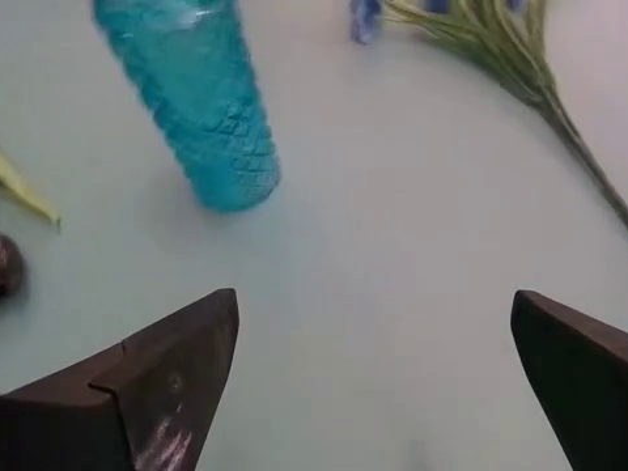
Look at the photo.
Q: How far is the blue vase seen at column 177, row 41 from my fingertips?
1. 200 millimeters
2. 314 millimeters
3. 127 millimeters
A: 3. 127 millimeters
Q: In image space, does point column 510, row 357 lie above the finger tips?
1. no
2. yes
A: 1. no
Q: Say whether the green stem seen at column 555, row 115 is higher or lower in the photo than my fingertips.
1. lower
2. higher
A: 2. higher
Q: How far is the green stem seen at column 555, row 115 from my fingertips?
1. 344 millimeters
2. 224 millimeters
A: 2. 224 millimeters
